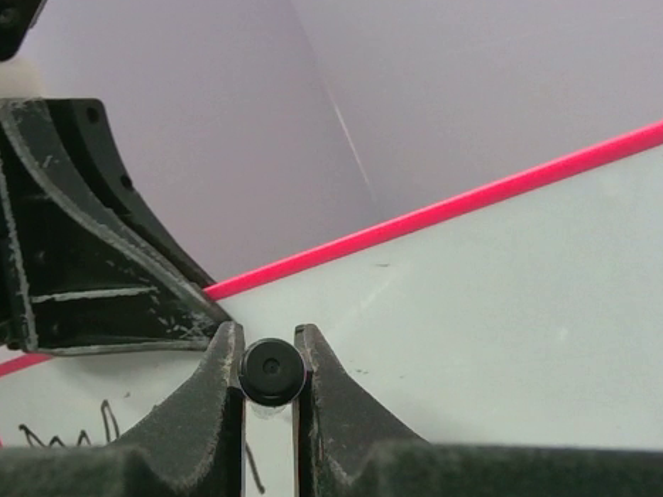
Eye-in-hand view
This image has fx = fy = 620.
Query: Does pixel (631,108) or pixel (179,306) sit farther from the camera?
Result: pixel (631,108)
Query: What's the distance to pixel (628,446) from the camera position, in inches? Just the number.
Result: 7.9
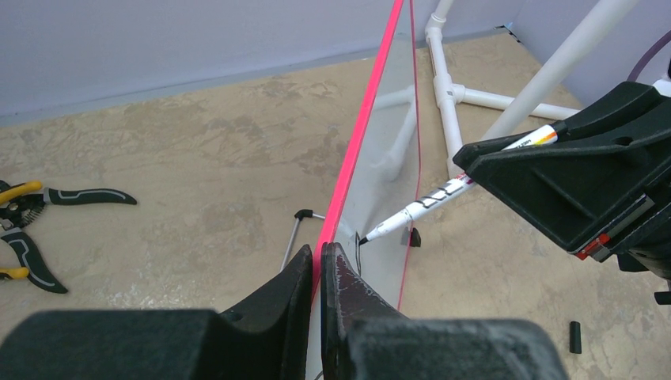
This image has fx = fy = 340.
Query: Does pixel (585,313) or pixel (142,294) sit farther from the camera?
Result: pixel (585,313)
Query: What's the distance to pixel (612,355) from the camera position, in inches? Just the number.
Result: 17.4
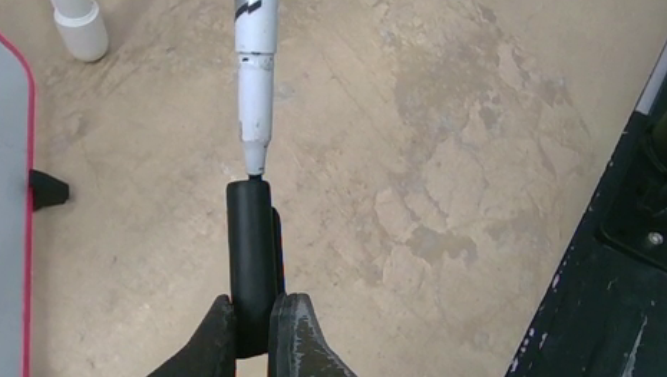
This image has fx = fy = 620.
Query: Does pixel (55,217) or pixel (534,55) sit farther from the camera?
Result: pixel (534,55)
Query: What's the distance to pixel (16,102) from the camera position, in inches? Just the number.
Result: 16.9
